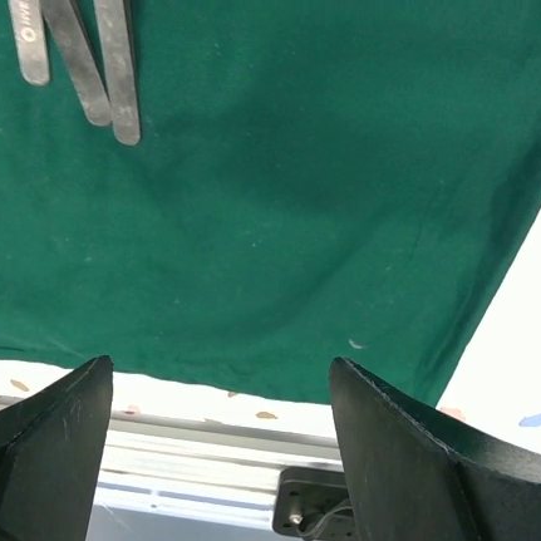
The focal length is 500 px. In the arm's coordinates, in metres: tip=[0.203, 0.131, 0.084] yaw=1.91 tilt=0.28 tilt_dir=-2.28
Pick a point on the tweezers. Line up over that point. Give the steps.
Tweezers: pixel (83, 63)
Where the gripper would land: (246, 246)
Offset right in the picture ≈ -0.058 m
Offset up in the picture ≈ 0.070 m
Picture right, in the arm's axes = (cos(yaw), sin(yaw)) = (cos(1.91), sin(1.91)) = (-0.333, 0.943)
Picture up, in the arm's axes = (-sin(yaw), cos(yaw)) = (-0.943, -0.333)
Move = offset right × picture right + offset up × picture up = -0.058 × (-0.333, 0.943) + 0.070 × (-0.943, -0.333) = (-0.047, -0.078) m
New position = tip + move = (0.203, 0.131) + (-0.047, -0.078) = (0.156, 0.053) m
Distance to move = √((-0.047)² + (-0.078)²) = 0.091 m
Lined up already (within 0.02 m)? 0.091 ≥ 0.02, so no
